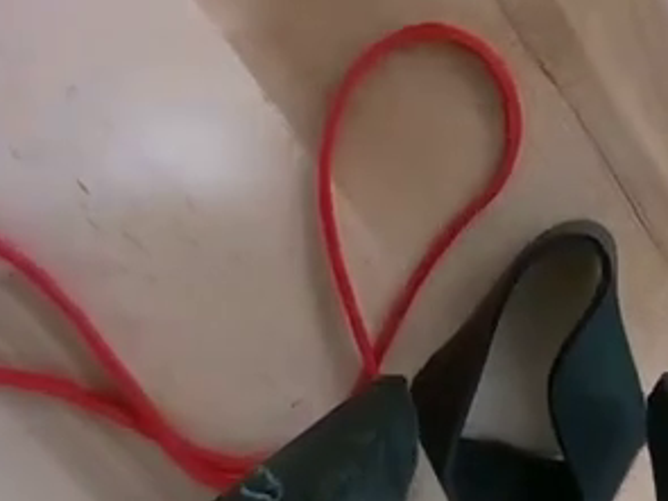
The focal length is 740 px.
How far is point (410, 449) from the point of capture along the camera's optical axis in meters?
0.103

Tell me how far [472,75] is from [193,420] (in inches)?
2.76

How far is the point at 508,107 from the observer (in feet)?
0.364

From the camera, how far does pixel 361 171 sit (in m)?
0.115

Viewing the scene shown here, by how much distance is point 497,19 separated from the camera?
0.109 m

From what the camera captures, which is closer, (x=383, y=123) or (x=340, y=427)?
(x=340, y=427)

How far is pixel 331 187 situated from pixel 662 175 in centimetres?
5.3

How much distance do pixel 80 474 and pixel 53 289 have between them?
31 mm

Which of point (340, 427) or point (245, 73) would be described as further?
point (245, 73)

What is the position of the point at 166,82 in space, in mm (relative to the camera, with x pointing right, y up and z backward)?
(-23, 24, -114)

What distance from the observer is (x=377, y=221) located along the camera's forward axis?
11.6cm

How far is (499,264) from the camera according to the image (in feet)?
0.382

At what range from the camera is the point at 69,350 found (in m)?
0.122

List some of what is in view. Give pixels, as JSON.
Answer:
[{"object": "wide black rubber band", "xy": [531, 406]}, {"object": "thin red band", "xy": [331, 248]}]

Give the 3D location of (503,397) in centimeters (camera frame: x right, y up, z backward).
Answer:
(2.9, -2.5, -12.1)

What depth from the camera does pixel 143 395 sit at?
12.3 centimetres

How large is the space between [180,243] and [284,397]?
0.096ft
